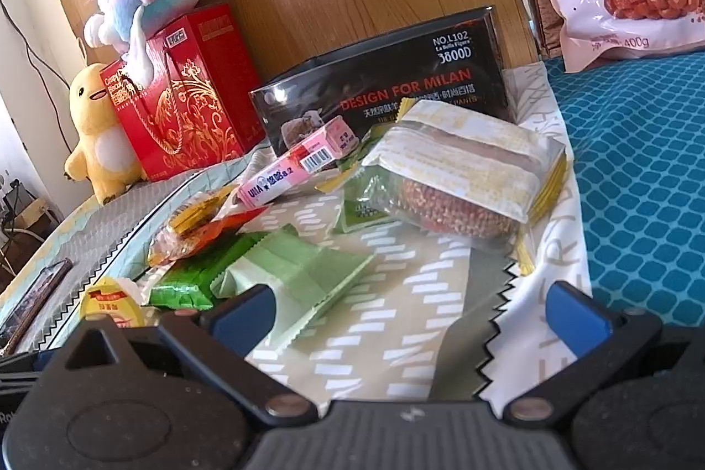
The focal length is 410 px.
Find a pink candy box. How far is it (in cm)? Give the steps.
Location: (298, 167)
Endpoints: (282, 156), (301, 184)
Apparent size = √((301 - 282)² + (184 - 156)²) = 34 px
Physical size ≈ 2.3 cm
Distance = focal length · physical size / apparent size = 410 · 2.3 / 34 = 27.7 cm
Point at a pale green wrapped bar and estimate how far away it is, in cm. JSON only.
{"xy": [304, 277], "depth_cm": 18.2}
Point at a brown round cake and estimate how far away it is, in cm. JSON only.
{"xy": [464, 189], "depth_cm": 17.2}
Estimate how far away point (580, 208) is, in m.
0.176
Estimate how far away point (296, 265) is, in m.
0.187
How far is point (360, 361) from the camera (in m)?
0.153
